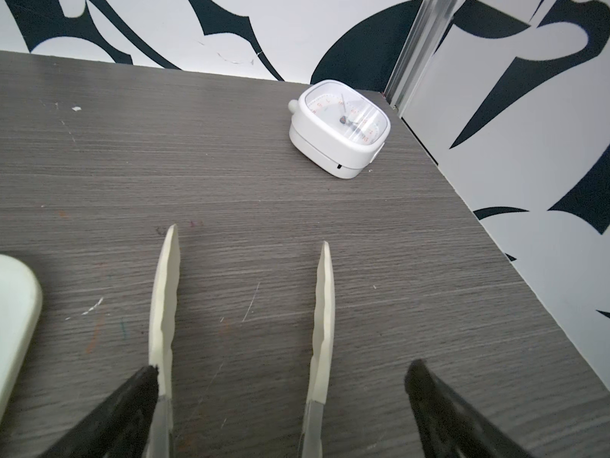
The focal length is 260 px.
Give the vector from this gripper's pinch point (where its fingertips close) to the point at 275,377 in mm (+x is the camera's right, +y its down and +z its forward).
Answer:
(-9, 27, 49)

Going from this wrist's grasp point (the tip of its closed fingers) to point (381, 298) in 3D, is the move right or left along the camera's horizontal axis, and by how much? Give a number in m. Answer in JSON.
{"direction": "right", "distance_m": 0.064}

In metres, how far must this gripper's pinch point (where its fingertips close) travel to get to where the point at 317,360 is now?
0.055

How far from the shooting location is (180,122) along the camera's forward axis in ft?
0.868

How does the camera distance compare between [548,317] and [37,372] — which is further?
[548,317]

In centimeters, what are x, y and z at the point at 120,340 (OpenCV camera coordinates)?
(-10.2, 5.8, 13.3)

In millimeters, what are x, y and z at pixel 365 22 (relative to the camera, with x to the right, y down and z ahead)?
(86, -282, 386)

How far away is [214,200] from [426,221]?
199mm

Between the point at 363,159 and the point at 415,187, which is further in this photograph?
the point at 415,187

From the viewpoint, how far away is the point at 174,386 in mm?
128

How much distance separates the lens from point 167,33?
33.0 centimetres

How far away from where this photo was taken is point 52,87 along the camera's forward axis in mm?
253

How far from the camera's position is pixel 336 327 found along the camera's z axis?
0.554ft

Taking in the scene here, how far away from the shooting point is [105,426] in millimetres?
62

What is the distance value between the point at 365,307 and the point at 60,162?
26.5cm

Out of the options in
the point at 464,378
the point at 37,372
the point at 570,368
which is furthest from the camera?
the point at 570,368

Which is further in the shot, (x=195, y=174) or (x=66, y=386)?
(x=195, y=174)

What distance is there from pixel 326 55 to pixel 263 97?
0.467 ft

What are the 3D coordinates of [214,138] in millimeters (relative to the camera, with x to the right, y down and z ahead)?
(-95, -88, 260)

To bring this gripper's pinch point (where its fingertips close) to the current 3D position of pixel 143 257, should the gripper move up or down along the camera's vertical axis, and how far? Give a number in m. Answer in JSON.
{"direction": "up", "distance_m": 0.033}

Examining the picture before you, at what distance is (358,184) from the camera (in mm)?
269

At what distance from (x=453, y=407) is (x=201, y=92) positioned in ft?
1.164

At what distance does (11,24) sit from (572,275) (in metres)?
0.664

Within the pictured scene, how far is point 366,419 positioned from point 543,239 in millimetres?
269

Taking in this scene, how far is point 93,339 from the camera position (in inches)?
5.13

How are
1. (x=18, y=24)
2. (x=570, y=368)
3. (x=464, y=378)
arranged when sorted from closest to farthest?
(x=464, y=378) → (x=570, y=368) → (x=18, y=24)

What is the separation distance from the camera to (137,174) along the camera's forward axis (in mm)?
207
